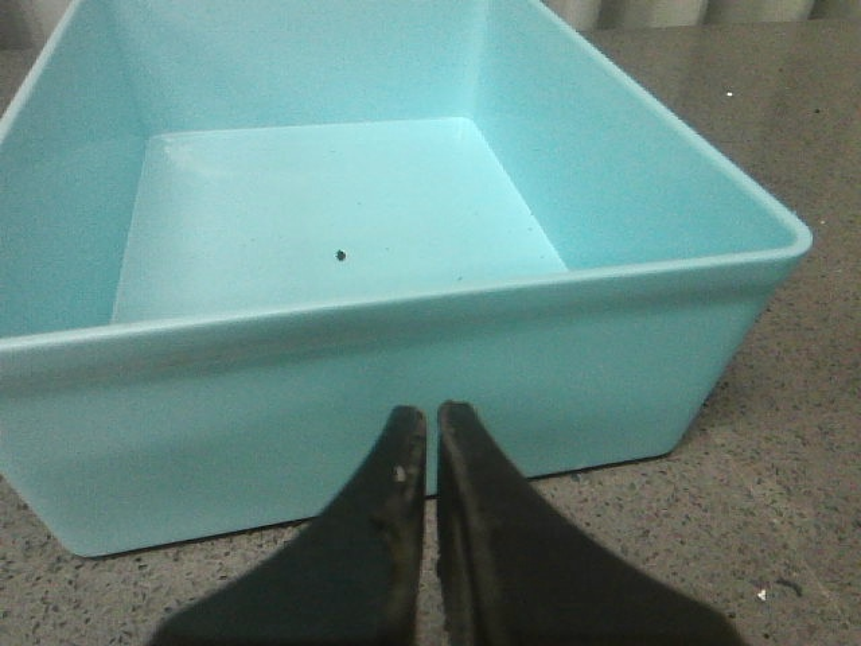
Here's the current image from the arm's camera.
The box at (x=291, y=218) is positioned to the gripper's left.
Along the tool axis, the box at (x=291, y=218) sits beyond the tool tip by 25.3 cm.
